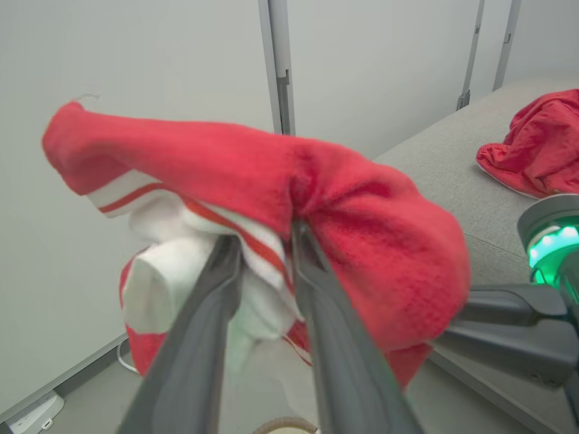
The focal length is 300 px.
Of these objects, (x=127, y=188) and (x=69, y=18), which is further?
(x=69, y=18)

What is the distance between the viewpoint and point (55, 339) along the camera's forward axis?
1.796 feet

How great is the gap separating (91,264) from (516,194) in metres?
0.720

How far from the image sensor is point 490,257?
0.384 m

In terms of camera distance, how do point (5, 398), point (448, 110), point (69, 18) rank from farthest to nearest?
point (448, 110) → point (5, 398) → point (69, 18)

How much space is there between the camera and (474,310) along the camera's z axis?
129 millimetres

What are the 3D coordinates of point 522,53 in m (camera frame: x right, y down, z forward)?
(1.018, -0.712, 1.262)

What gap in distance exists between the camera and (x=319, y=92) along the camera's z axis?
2.562 feet

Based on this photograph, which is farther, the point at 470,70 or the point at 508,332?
the point at 470,70

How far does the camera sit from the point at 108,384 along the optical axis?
61.2 cm

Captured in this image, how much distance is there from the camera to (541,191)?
393 millimetres

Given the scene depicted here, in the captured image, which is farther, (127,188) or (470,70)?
(470,70)

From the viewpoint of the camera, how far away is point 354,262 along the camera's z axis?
9.7cm

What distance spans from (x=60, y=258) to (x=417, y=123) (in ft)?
4.160

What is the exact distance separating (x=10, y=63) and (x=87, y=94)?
99 mm

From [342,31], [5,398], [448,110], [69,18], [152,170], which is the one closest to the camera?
[152,170]

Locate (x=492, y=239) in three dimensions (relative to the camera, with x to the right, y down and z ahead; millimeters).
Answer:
(262, 29, 388)

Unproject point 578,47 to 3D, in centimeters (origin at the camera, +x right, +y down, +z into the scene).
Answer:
(110.8, -64.8, 109.0)

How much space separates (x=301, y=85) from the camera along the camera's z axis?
0.733 m

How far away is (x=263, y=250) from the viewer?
9.0 cm

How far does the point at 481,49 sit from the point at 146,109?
151.7 cm

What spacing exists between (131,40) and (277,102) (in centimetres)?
33.9

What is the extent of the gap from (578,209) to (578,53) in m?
1.488
